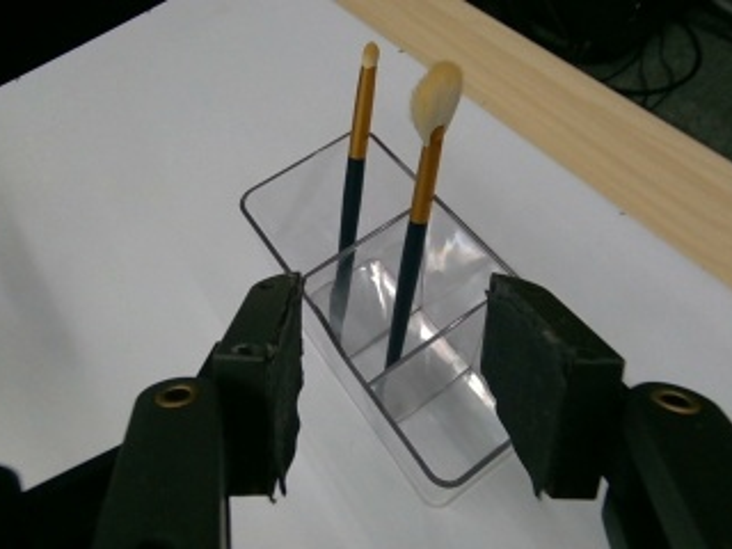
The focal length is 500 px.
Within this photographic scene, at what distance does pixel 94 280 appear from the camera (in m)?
0.30

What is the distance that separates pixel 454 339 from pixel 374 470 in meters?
0.08

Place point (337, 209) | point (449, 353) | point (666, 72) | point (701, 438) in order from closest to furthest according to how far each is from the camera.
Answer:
point (701, 438)
point (449, 353)
point (337, 209)
point (666, 72)

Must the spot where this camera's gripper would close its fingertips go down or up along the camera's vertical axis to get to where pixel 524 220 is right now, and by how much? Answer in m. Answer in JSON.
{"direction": "up", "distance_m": 0.038}

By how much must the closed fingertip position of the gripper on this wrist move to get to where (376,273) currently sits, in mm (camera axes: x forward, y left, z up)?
(101, 0, 7)

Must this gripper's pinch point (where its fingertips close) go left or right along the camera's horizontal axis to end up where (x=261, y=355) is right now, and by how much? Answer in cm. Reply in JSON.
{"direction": "left", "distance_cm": 1.9}

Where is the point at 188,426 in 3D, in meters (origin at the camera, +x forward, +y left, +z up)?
(0.062, 0.023, -0.019)

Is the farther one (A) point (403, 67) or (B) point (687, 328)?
(A) point (403, 67)

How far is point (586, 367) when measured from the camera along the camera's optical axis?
0.230 ft

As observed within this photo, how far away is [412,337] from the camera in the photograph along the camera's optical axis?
0.26 metres

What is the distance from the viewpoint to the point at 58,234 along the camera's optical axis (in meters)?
0.32

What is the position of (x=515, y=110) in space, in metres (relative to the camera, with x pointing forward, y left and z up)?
(0.372, -0.110, 0.121)

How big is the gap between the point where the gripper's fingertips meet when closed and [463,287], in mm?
100

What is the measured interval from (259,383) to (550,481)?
4.6 cm

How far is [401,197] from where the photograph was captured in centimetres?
20.5

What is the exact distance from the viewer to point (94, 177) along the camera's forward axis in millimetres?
343

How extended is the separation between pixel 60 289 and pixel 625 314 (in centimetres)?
32.7

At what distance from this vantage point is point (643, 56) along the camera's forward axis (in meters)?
1.41

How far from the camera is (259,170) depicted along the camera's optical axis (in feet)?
1.09

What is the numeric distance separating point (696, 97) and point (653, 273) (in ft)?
4.40

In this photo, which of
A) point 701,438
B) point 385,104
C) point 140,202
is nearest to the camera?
point 701,438

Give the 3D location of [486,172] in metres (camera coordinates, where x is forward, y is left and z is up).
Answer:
(0.318, -0.075, 0.064)

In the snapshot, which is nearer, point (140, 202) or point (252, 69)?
point (140, 202)

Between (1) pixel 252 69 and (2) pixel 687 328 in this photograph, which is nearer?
(2) pixel 687 328

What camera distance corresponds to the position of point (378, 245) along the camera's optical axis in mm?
194

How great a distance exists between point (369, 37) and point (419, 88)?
10.39 inches

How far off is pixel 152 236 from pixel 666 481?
0.31 metres
